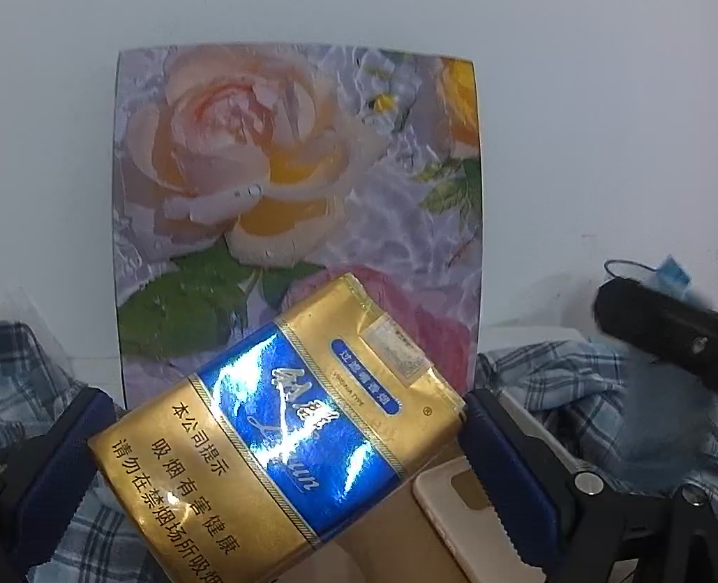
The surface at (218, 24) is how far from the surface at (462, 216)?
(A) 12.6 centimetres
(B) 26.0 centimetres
(B)

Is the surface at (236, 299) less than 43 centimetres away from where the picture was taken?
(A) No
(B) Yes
(B)

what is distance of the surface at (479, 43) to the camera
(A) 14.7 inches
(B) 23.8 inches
(A)

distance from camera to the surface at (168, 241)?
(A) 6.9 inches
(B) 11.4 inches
(B)

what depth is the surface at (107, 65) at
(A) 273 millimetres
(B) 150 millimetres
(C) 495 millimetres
(A)

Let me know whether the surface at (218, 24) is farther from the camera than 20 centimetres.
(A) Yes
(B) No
(A)

